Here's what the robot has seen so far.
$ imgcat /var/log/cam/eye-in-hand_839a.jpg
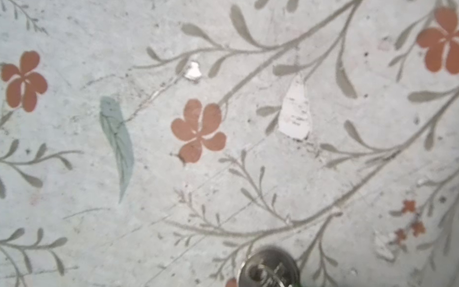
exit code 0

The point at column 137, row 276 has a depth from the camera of 120 mm.
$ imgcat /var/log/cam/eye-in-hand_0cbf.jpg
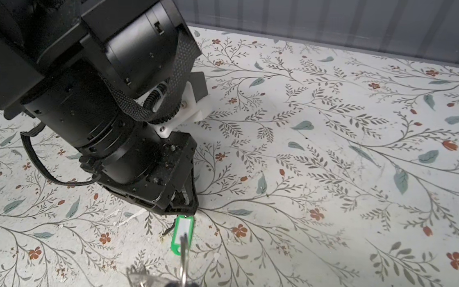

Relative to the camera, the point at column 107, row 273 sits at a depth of 293 mm.
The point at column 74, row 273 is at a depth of 292 mm.
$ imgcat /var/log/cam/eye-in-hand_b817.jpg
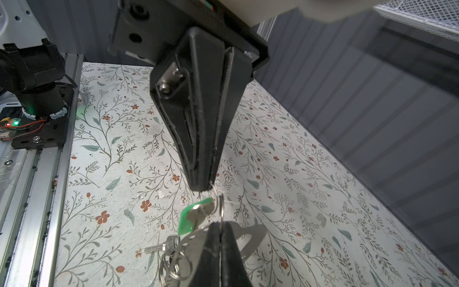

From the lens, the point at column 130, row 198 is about 290 mm away.
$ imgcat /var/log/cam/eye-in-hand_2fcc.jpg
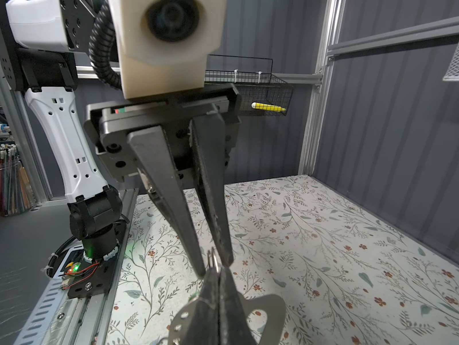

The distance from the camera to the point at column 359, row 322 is 337 mm.
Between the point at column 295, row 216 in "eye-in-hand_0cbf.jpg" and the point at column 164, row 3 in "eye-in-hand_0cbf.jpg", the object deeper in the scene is the point at column 295, row 216 in "eye-in-hand_0cbf.jpg".
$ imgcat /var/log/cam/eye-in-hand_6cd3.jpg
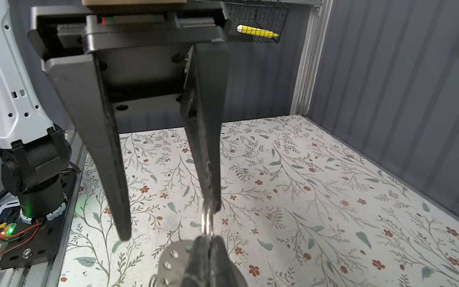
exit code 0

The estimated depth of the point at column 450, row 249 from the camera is 465 mm.
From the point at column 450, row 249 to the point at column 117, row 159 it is 578 mm.
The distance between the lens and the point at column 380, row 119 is 678 mm.
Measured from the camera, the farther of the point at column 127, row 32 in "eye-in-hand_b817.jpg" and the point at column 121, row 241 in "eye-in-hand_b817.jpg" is the point at column 121, row 241 in "eye-in-hand_b817.jpg".
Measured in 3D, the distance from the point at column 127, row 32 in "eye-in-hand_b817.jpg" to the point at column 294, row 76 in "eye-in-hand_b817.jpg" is 740 mm.
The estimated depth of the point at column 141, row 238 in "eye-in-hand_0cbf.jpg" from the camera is 319 mm.
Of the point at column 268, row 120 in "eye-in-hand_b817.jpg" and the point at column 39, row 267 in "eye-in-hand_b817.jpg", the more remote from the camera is the point at column 268, row 120 in "eye-in-hand_b817.jpg".
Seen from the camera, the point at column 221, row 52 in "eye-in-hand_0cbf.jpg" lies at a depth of 562 mm.
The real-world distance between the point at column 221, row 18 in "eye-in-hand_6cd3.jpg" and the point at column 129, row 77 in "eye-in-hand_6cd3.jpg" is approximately 62 mm.
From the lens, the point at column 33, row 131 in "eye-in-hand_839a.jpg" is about 126 mm away.
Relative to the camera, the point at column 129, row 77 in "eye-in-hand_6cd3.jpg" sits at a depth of 128 mm.
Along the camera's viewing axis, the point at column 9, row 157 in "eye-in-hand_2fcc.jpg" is 507 mm out.
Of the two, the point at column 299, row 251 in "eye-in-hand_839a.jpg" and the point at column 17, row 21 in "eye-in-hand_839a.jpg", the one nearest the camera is the point at column 299, row 251 in "eye-in-hand_839a.jpg".
